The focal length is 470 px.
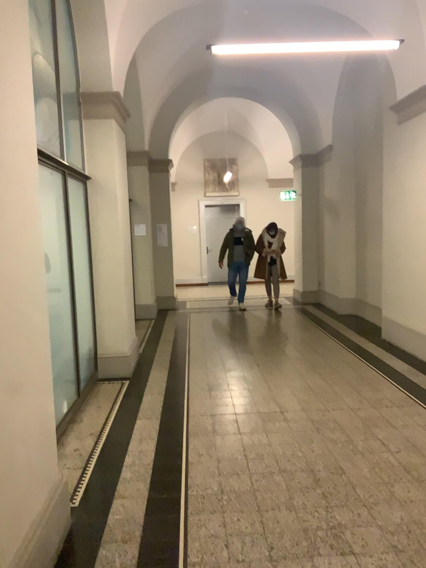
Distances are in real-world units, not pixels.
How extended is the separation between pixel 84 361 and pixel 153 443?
1644 mm

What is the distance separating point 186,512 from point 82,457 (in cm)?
102

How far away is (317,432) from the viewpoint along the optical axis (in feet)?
11.8

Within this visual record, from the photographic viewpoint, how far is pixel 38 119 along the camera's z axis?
378 centimetres

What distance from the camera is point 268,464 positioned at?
3166 mm

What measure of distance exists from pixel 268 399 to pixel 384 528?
190 centimetres

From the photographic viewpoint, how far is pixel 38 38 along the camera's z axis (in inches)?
141

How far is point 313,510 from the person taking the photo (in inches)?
104

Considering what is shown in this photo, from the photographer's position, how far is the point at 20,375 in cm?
201

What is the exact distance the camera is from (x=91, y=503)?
2.75 meters

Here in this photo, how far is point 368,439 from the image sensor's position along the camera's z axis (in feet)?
11.4

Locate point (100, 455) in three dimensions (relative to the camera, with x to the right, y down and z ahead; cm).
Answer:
(-80, 126, 337)

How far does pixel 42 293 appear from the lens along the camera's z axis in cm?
214

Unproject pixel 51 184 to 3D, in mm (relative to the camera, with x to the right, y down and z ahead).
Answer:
(-1286, -748, 3779)

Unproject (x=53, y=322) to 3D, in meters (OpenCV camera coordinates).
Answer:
(-1.29, 0.36, 3.84)

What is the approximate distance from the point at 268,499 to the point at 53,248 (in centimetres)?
245

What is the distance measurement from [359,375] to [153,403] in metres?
2.13
